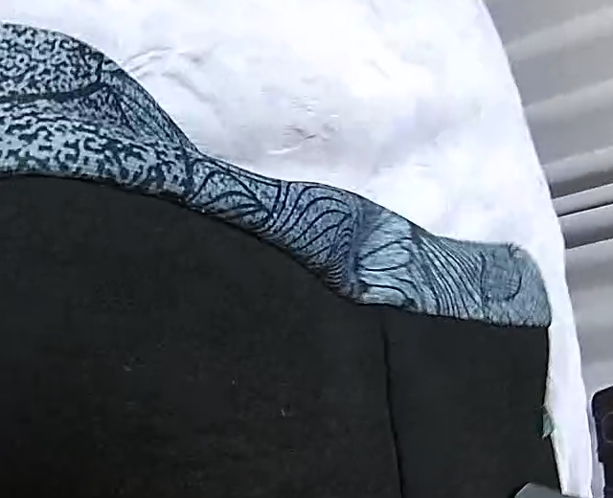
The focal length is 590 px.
In this picture, how far from the camera is the black pants near (105,493)?
[A] 5.6 cm [B] 8.2 cm [C] 3.9 cm [D] 2.6 cm

B

Say the depth of the spot at (127,470).
[A] 38.3 cm [B] 8.7 cm [C] 18.3 cm

B

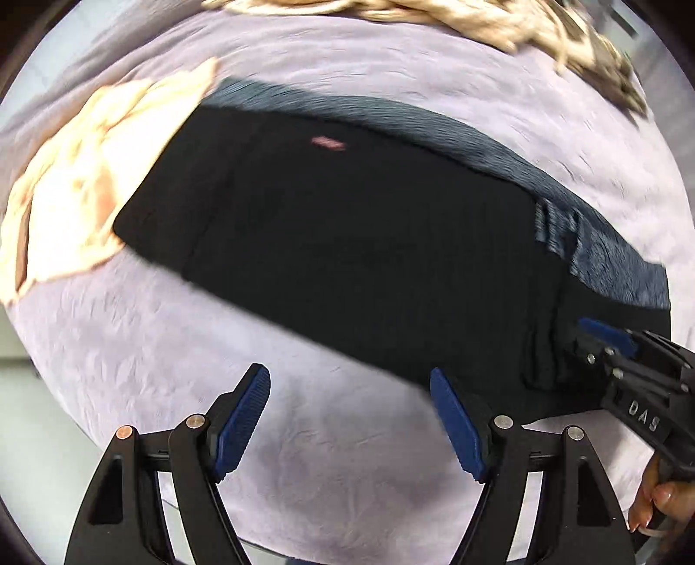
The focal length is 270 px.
In this picture, how far from the camera is the spot at (357,140)?
[A] 2.8 cm [B] 21.2 cm [C] 5.4 cm [D] 10.7 cm

B

Say the depth of the pants near (348,244).
[A] 40.1 cm [B] 19.1 cm [C] 9.1 cm

B

